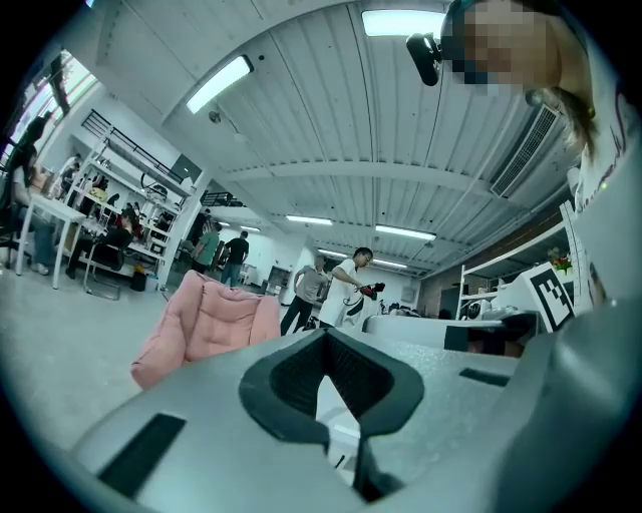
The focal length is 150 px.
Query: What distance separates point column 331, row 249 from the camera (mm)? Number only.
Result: 5651
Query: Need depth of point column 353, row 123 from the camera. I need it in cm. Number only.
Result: 147.2
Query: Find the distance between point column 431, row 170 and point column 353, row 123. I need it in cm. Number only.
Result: 121.0
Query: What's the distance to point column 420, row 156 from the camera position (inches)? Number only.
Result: 61.3
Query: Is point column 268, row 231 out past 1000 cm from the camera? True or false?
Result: false
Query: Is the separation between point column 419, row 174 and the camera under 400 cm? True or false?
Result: true
